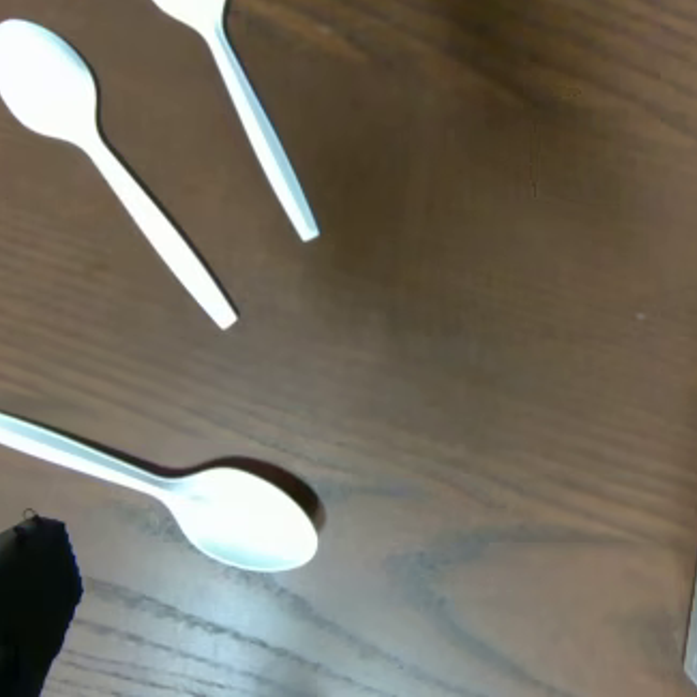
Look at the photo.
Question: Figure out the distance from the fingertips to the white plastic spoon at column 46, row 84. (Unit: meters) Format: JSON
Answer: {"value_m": 0.285}

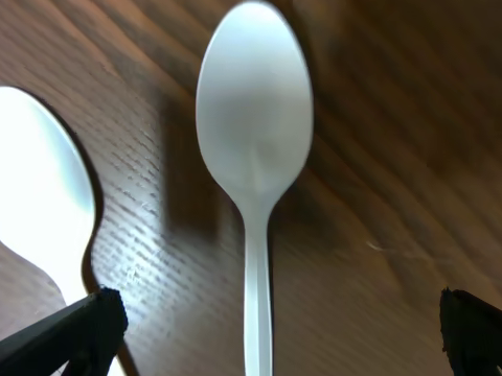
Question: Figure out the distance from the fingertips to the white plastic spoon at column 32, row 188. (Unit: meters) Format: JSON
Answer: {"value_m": 0.094}

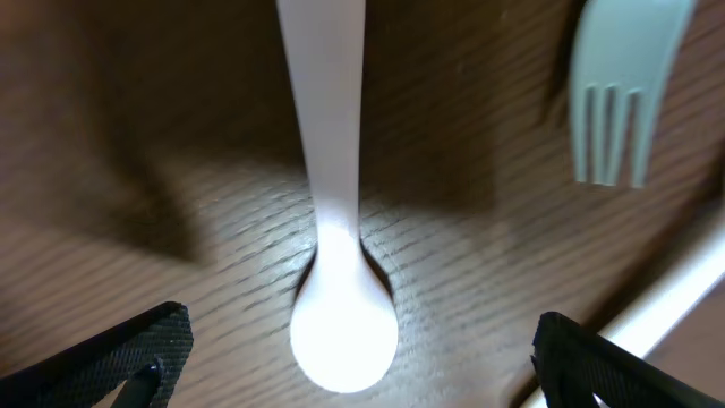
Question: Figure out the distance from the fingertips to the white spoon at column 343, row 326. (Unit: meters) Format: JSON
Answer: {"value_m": 0.024}

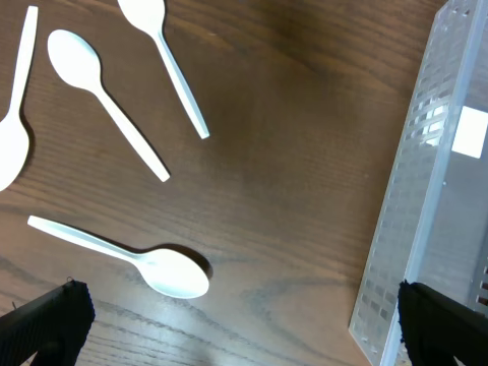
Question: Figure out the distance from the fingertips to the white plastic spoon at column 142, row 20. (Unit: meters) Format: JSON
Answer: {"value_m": 0.282}

